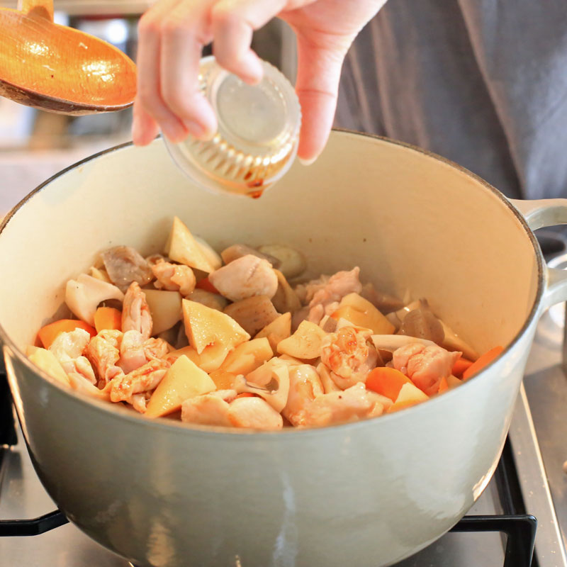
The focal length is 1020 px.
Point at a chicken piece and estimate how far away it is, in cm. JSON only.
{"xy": [344, 407], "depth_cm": 42.4}
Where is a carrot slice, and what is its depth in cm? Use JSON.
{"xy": [60, 328], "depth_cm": 49.0}
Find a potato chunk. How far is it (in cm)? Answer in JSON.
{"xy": [210, 327], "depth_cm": 49.5}
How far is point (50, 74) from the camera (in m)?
0.52
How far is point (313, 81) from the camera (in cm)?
44.3
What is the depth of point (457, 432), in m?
0.38
